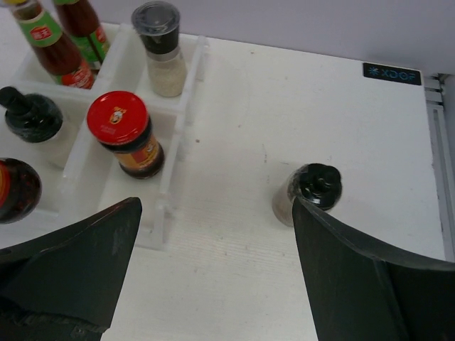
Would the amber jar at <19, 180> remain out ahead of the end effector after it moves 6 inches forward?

nope

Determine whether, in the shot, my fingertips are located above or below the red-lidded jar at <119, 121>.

below

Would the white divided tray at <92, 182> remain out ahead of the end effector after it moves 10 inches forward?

nope

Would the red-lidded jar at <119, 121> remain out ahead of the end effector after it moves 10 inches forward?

nope

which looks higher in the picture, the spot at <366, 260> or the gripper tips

the gripper tips

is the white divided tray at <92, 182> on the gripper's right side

nope

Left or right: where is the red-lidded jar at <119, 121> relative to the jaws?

left

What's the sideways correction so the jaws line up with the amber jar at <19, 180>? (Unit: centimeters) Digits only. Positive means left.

19.0

